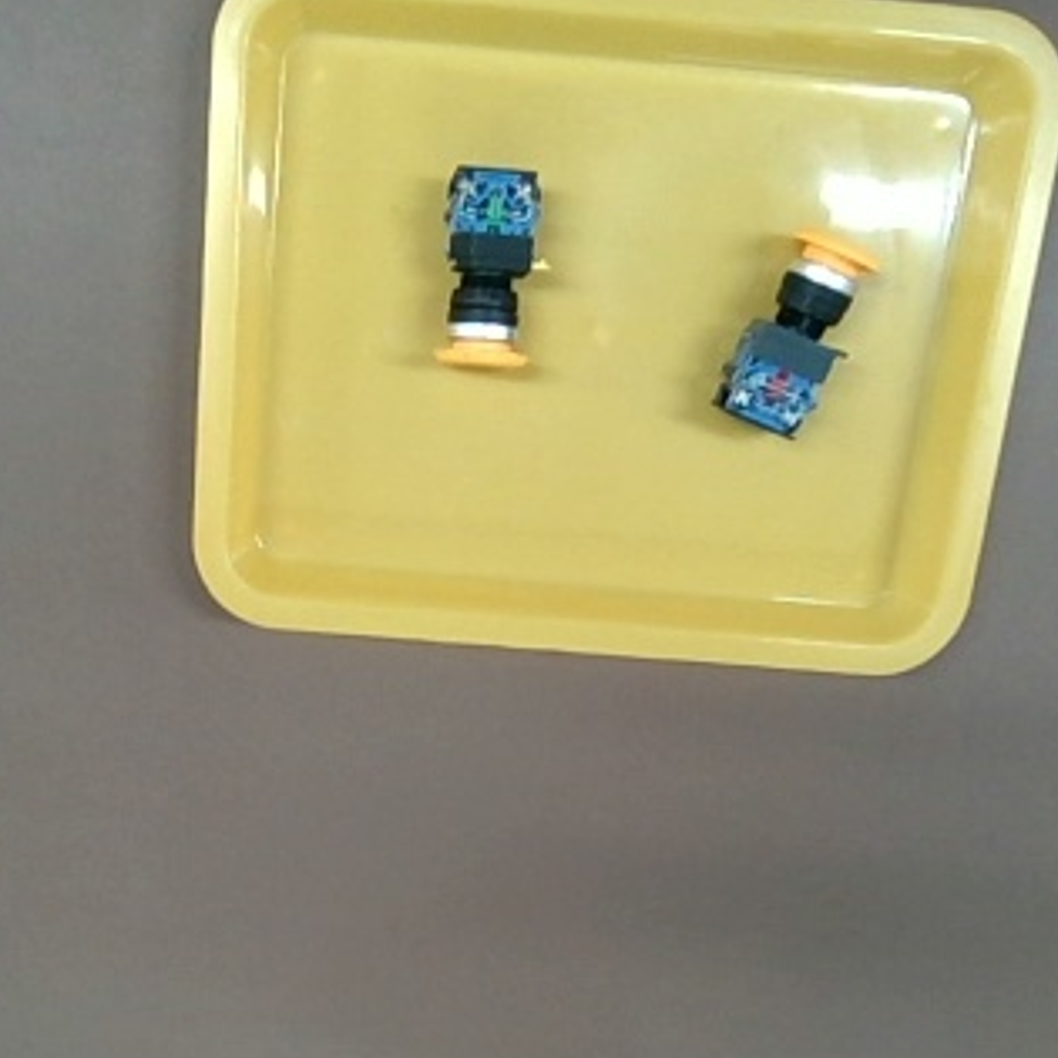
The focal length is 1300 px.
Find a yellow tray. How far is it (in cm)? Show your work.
Location: (572, 502)
Endpoints: (208, 281), (1014, 348)
Apparent size = √((1014 − 208)² + (348 − 281)²) = 809 px
True size ≈ 33.2 cm
Distance = focal length × true size ÷ apparent size = 1300 × 33.2 ÷ 809 = 53.3 cm
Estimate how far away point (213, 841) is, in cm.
61.5
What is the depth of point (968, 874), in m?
0.617
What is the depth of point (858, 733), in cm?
59.9
